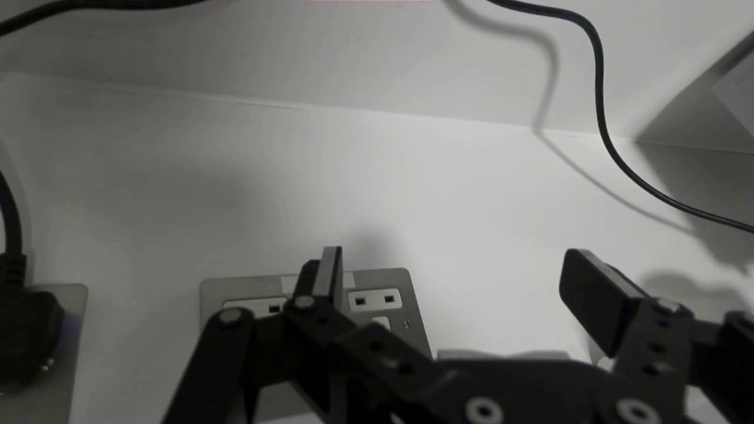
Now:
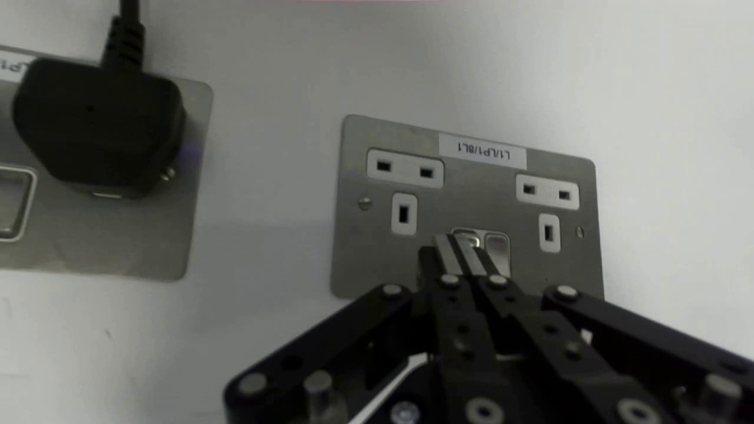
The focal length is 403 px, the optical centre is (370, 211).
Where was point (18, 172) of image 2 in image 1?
out of view
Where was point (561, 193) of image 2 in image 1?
[386, 298]
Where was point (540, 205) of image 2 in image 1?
[371, 311]
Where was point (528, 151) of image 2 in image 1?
[354, 273]
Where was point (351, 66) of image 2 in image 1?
[203, 243]
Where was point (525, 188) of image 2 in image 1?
[357, 301]
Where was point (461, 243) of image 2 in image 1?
hidden
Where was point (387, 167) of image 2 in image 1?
hidden
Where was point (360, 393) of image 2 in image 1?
on the gripper
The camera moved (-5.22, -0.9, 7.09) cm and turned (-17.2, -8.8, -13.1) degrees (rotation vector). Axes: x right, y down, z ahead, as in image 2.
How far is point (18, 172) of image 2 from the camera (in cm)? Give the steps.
Same point in image 1: out of view, so can't triangulate
Depth ≈ 15.2 cm
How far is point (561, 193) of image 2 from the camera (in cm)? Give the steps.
Same point in image 1: (386, 298)
Lens distortion: small
With the camera's turn undone = (386, 298) rotated by (17.2, 8.8, 13.1) degrees = (441, 185)
Disparity in x = 441 − 561 = -120 px
Pixels from centre = 441 − 370 = 71 px
Depth = (focal length × move right − pixels from centre × move ahead) / disparity = (403 × (-5.22) − 71 × 7.09) / (-120) = (-2103.66 − 503.39) / (-120) = -2607.05 / (-120) = 21.7 cm
